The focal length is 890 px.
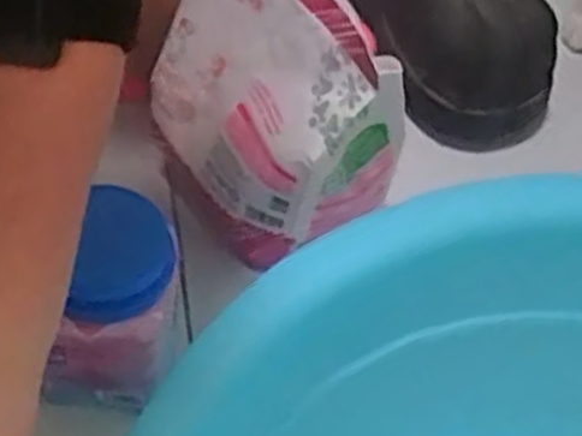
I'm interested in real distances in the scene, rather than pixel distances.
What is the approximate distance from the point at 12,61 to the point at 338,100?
0.683 ft

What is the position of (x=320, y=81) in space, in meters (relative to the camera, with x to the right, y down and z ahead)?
(0.014, -0.071, 0.478)

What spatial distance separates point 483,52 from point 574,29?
134 millimetres

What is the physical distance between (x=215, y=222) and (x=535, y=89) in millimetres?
244

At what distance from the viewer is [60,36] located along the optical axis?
300mm

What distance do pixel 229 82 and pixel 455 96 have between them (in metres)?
0.194

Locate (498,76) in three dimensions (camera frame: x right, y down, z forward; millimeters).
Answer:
(140, -97, 651)

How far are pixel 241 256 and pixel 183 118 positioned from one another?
0.101 metres

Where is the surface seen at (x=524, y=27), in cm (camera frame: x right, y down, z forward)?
(15.8, -13.0, 65.5)

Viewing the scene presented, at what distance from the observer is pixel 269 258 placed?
22.91 inches

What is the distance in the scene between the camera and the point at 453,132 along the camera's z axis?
653 mm

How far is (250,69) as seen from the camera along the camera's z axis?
51.2 cm

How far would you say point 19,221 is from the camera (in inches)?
11.45

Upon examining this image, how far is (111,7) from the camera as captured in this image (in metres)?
0.314

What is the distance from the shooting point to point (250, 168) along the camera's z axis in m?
0.517

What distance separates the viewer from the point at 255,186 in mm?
520

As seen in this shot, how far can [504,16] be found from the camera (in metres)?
0.650
